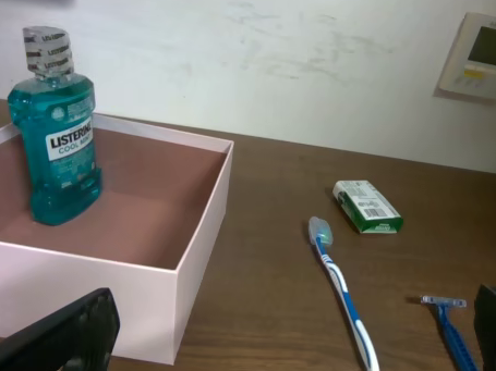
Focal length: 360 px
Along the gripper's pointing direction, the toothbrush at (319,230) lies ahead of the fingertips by 26.4 cm.
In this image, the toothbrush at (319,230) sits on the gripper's right.
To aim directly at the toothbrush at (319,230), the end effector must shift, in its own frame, down.
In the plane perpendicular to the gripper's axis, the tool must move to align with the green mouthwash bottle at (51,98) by 19.2 cm left and 1.2 cm up.
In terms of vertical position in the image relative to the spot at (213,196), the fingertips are further down.
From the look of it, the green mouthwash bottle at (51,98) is 28.4 cm from the camera.
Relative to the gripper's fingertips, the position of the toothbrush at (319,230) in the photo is higher.
